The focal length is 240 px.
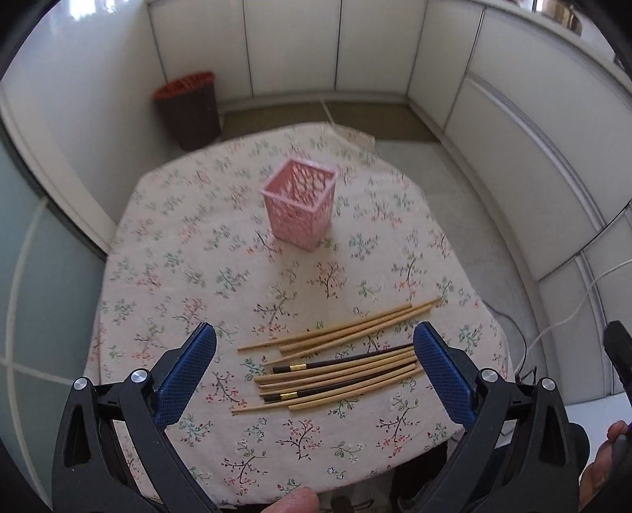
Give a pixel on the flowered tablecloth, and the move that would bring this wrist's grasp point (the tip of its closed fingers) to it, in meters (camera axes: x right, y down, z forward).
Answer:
(178, 253), offset (-0.225, -0.043, 0.224)

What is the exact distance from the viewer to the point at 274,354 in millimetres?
290

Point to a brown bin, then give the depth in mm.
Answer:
(190, 111), 705 mm

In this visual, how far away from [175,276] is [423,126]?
1.240 m

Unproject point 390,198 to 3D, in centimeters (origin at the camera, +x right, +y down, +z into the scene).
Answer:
(13.6, -10.8, 42.0)

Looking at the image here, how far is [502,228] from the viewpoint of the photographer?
2.308ft

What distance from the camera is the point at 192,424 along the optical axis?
9.23 inches

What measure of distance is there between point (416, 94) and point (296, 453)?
142.2 centimetres

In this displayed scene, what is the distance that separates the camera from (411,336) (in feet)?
1.001

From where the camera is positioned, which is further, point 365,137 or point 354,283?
point 365,137

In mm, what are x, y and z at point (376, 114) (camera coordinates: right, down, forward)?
(303, -716, 1040)

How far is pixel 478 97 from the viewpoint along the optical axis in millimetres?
596

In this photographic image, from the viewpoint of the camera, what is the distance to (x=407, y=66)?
34.96 inches

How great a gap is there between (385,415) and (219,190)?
0.450 meters

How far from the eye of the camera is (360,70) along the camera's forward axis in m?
0.916

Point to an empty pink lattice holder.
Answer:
[299, 203]

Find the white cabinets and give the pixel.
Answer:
[296,43]

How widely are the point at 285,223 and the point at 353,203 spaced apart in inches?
5.85

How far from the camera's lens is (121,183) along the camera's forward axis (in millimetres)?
543

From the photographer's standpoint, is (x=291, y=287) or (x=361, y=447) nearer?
(x=361, y=447)

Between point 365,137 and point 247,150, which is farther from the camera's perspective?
point 365,137
